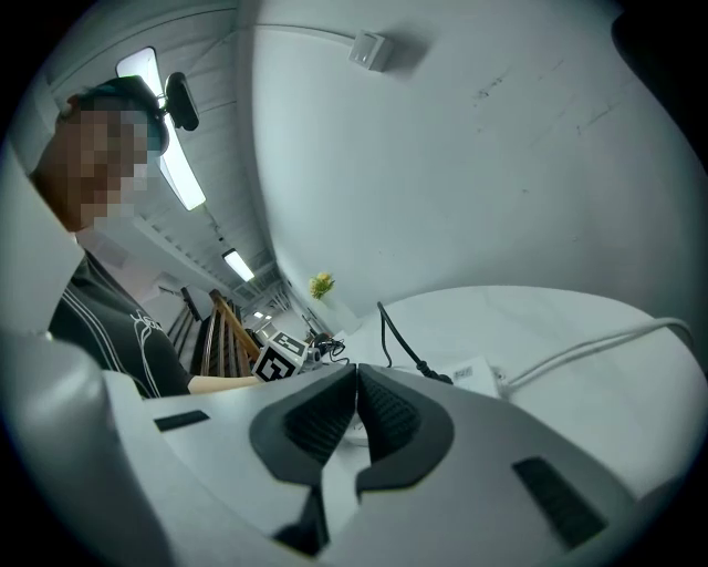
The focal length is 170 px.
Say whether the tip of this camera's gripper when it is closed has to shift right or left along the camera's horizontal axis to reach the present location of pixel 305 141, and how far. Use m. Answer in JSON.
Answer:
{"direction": "left", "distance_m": 0.202}

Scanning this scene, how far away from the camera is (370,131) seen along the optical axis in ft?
1.231

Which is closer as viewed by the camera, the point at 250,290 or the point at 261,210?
the point at 261,210

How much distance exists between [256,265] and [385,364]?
395.6 cm

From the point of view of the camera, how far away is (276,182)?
105.6 cm

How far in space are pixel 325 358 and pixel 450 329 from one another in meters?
0.625

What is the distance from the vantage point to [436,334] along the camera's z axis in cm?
32.8

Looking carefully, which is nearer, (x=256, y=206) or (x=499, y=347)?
(x=499, y=347)

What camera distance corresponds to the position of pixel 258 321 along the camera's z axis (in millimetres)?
4223

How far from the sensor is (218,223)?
1856 millimetres

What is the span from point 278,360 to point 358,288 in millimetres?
863

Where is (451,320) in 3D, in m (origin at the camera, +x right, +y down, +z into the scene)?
(0.210, 0.083, 0.325)

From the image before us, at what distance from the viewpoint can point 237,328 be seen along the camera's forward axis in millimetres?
2481

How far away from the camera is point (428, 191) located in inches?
14.86

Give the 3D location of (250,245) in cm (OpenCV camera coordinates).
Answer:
(-198.1, -70.1, 285.6)

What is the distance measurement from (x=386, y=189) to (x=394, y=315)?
17.38 inches

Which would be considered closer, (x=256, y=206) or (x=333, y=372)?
(x=333, y=372)

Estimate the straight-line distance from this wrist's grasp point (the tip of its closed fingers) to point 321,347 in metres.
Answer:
0.791

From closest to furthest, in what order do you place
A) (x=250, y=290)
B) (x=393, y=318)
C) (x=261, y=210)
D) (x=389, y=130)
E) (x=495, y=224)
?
(x=495, y=224), (x=389, y=130), (x=393, y=318), (x=261, y=210), (x=250, y=290)

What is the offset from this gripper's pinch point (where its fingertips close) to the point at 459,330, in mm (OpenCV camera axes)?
(208, 40, 175)

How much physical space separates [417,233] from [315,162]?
0.536 m

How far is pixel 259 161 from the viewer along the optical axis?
1.069 m

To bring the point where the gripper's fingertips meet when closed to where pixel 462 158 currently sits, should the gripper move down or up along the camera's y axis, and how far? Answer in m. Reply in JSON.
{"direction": "up", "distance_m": 0.314}

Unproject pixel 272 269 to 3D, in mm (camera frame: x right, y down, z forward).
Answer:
(-2024, -306, 3896)

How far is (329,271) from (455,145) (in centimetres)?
112.8

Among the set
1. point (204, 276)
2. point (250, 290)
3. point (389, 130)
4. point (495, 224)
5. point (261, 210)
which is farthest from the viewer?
point (250, 290)

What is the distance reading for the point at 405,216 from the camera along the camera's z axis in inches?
19.02
